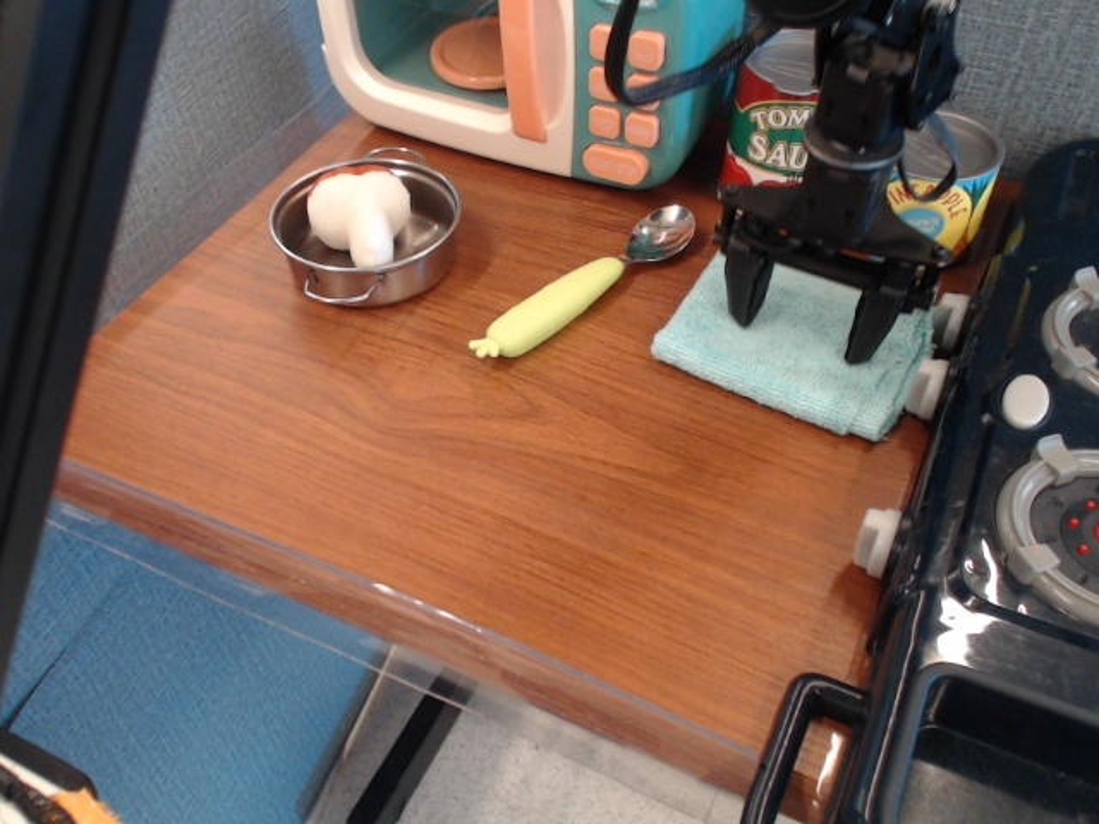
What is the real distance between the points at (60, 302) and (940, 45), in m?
0.326
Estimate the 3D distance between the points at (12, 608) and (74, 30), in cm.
9.3
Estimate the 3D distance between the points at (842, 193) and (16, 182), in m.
0.348
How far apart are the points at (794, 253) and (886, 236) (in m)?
0.041
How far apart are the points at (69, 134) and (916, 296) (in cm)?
37.9
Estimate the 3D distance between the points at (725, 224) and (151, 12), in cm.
36.3
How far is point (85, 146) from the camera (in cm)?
14.5
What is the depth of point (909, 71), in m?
0.386
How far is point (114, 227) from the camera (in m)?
0.155
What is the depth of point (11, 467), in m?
0.160
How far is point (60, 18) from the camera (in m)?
0.135
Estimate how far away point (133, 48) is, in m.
0.144
